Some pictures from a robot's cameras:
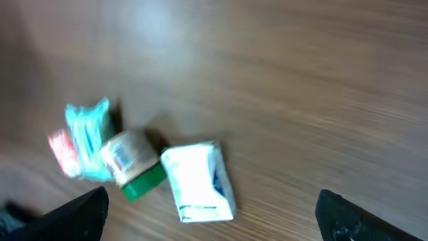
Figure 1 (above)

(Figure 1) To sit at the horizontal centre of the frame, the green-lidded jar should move right.
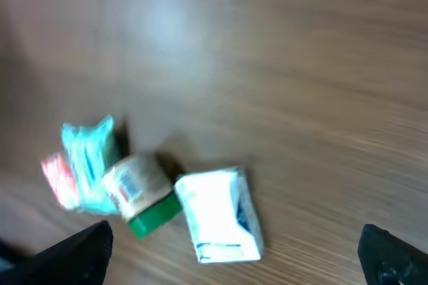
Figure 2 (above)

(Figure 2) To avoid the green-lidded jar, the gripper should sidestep right.
